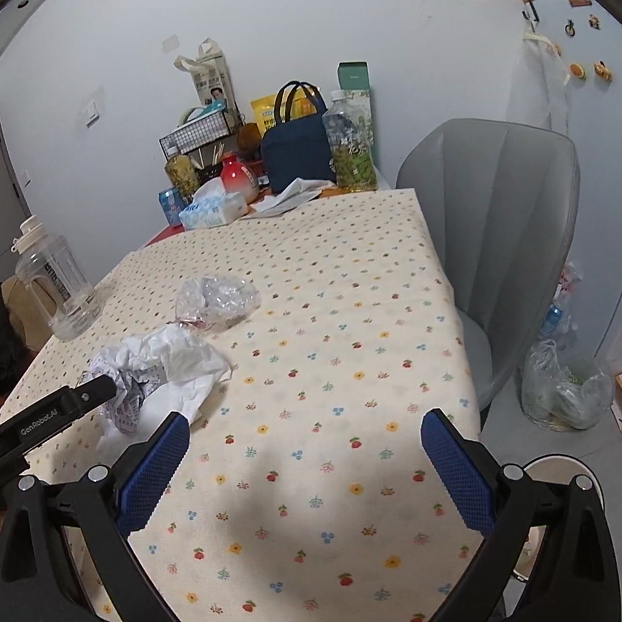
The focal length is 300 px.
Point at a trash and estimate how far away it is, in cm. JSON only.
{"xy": [217, 303], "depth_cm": 29.3}
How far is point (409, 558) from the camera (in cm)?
11.2
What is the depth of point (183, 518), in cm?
15.4
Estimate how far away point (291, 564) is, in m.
0.12
